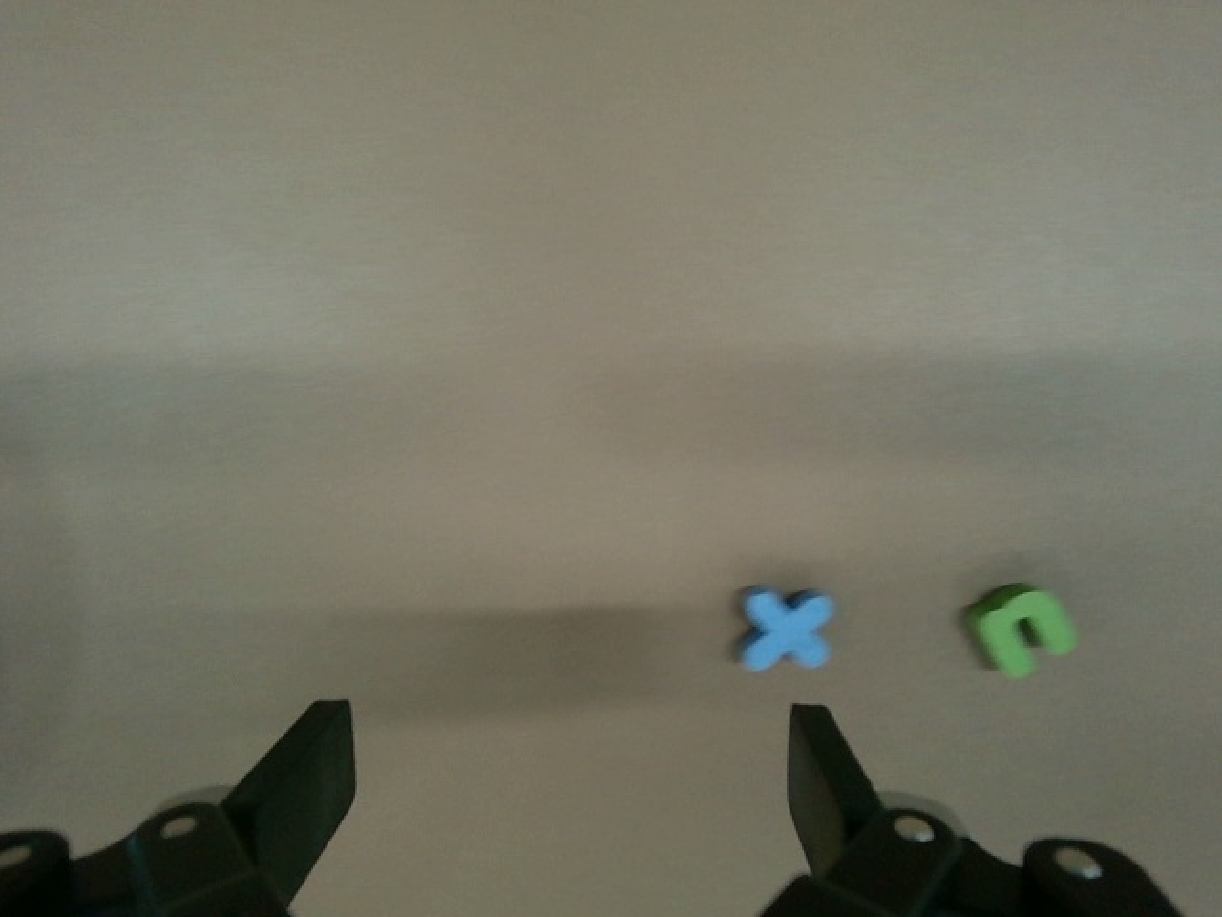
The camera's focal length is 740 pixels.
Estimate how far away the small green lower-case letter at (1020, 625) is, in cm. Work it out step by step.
Real size ≈ 2.6 cm
Opposite edges: (984, 646), (1061, 604)
Apparent size = sqrt((1061 - 984)^2 + (646 - 604)^2) = 88 px
Depth = focal length * real size / apparent size = 740 * 2.6 / 88 = 21.9 cm
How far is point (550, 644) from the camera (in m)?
0.226
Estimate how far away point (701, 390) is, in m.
0.214
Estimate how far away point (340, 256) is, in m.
0.207
